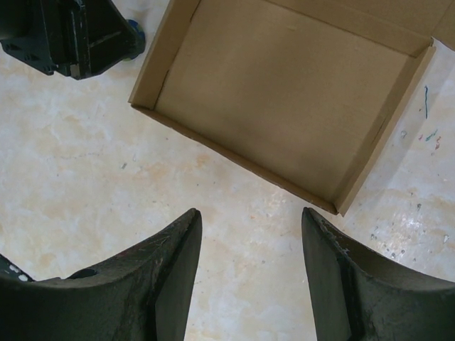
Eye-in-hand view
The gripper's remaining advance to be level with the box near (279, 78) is 14.8 centimeters.
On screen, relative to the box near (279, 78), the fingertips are lower.
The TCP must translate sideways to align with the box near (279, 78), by 2.1 centimeters right.
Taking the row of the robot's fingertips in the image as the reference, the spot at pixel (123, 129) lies above it.
